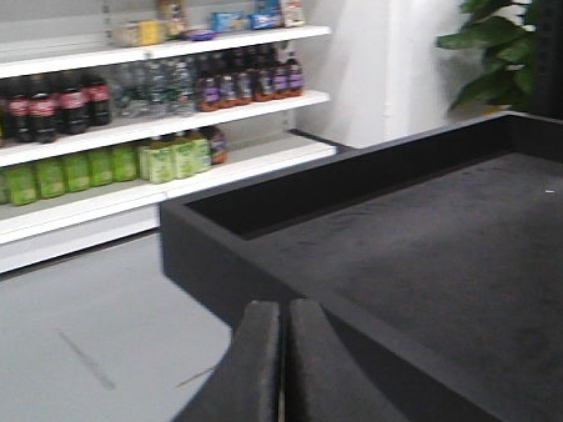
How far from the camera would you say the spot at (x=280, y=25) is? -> 2.83 m
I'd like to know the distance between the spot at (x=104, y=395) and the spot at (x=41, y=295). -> 0.62 m
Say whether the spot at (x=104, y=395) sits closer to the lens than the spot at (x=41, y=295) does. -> Yes
